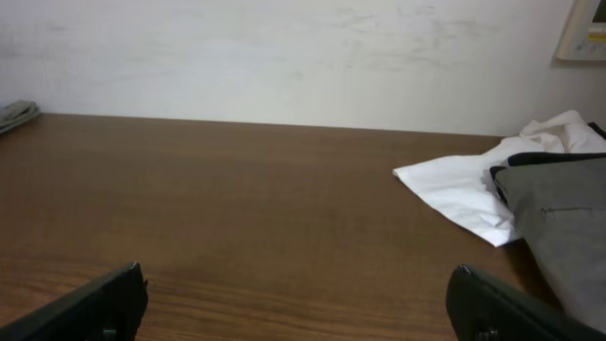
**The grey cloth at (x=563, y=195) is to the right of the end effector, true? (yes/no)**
Yes

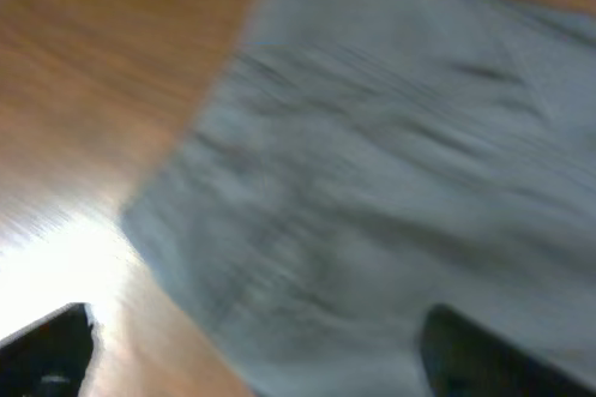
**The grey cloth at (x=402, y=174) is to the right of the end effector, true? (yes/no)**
Yes

